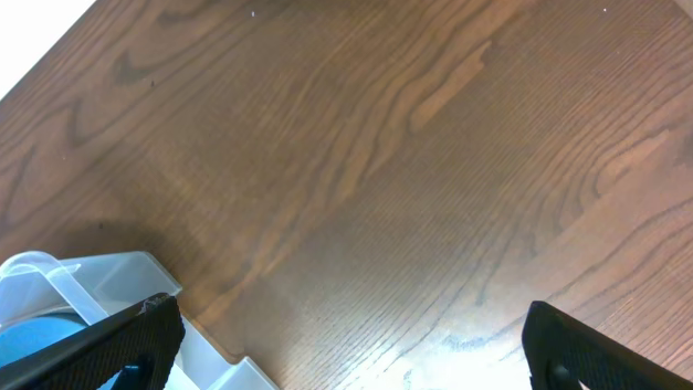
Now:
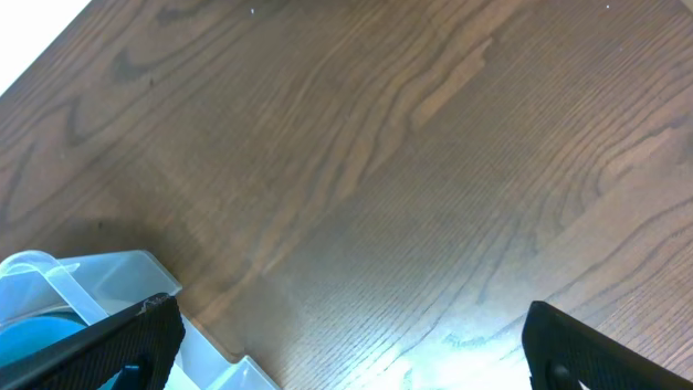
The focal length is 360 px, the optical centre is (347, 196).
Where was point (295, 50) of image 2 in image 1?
[295, 52]
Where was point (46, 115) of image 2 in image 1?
[48, 117]
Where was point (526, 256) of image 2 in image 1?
[525, 257]
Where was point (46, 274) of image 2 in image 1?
[48, 275]
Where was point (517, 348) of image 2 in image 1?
[516, 349]
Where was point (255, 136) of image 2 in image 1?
[256, 138]
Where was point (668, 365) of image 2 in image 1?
[667, 365]
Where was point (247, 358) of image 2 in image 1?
[246, 359]
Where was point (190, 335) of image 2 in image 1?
[190, 335]
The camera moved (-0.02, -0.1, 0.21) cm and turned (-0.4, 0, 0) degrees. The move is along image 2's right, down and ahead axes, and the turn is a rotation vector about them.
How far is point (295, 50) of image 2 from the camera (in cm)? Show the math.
Same point in image 1: (295, 52)
Lens distortion: small
With the camera's turn undone = (295, 52) rotated by (0.4, 0, 0) degrees = (295, 49)
Disparity in y = 49 - 50 = -1 px, too small to triangulate
Estimated depth ≈ 38.1 cm
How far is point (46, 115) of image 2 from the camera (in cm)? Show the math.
Same point in image 1: (48, 117)
Lens distortion: small
With the camera's turn undone = (48, 117) rotated by (0.4, 0, 0) degrees = (48, 114)
Disparity in x = 48 - 46 = 2 px, too small to triangulate
Estimated depth ≈ 40.6 cm
